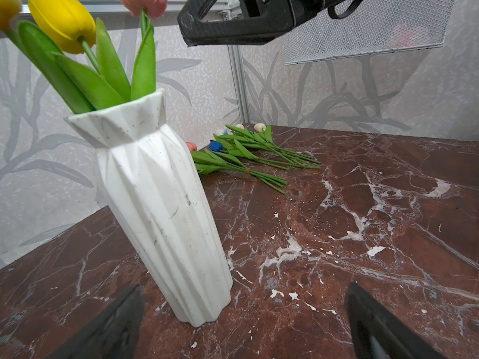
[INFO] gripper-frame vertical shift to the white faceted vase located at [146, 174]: 0.8 inches up
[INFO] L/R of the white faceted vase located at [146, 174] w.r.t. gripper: left
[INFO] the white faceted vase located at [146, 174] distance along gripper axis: 3.1 inches
